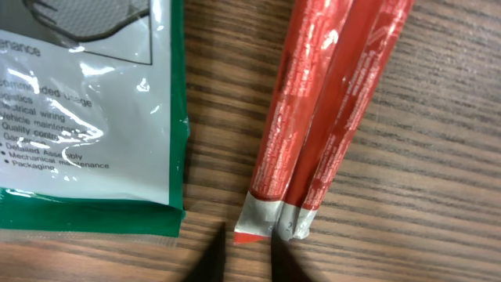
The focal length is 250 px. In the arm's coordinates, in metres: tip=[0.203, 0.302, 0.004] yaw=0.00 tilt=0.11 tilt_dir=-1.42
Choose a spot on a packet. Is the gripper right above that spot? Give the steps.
Packet: pixel (95, 129)
Where the gripper would land: (247, 220)
Error right in the image ~ -0.047 m
Error up in the image ~ 0.042 m
Image right, in the arm's axes = (cos(yaw), sin(yaw)) = (cos(0.00), sin(0.00)) = (1.000, 0.000)
Image up, in the arm's axes = (-sin(yaw), cos(yaw)) = (0.000, 1.000)
Move = error right * image right + error up * image up = -0.047 * (1.000, 0.000) + 0.042 * (0.000, 1.000) = (-0.047, 0.042) m
New position = tip + move = (0.203, 0.302) + (-0.047, 0.042) = (0.156, 0.344) m
Length of the move = sqrt((-0.047)**2 + 0.042**2) = 0.063 m
Lined up (within 0.02 m)? 0.063 >= 0.02, so no
